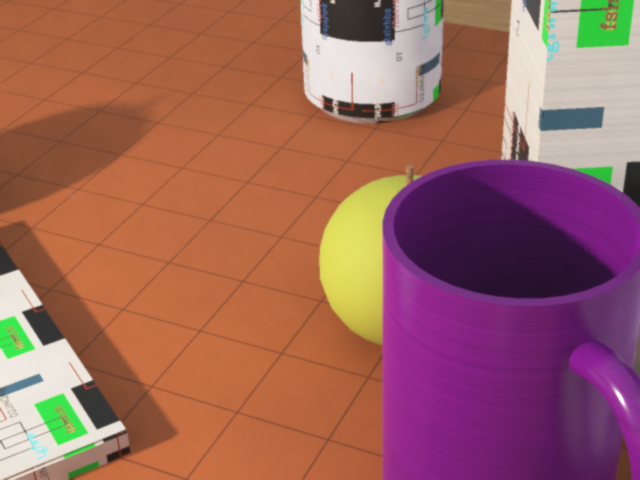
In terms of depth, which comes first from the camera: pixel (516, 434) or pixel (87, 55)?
pixel (516, 434)
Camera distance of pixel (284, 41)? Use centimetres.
65.4 cm
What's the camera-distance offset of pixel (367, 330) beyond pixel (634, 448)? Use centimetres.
12.8 cm
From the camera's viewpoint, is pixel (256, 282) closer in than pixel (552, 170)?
no
